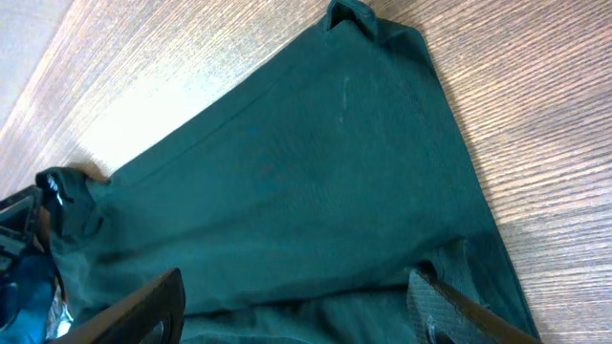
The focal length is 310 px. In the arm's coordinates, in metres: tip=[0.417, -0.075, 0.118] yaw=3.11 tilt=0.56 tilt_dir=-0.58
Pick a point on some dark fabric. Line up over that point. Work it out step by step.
Dark fabric: pixel (307, 190)
Where the gripper would land: (395, 199)
Gap right in the picture ≈ -0.067 m
Gap up in the picture ≈ -0.001 m
Picture right, in the arm's axes = (cos(yaw), sin(yaw)) = (cos(3.11), sin(3.11)) = (-1.000, 0.032)
Picture up, in the arm's axes = (-sin(yaw), cos(yaw)) = (-0.032, -1.000)
Move = gap right · picture right + gap up · picture up = -0.067 · (-1.000, 0.032) + (-0.001) · (-0.032, -1.000) = (0.067, -0.001) m
Target = tip + move = (0.417, -0.075) + (0.067, -0.001) = (0.484, -0.076) m
Distance to move = √(0.067² + (-0.001)²) = 0.067 m
Lined up before the move (within 0.02 m)? 0.067 ≥ 0.02, so no
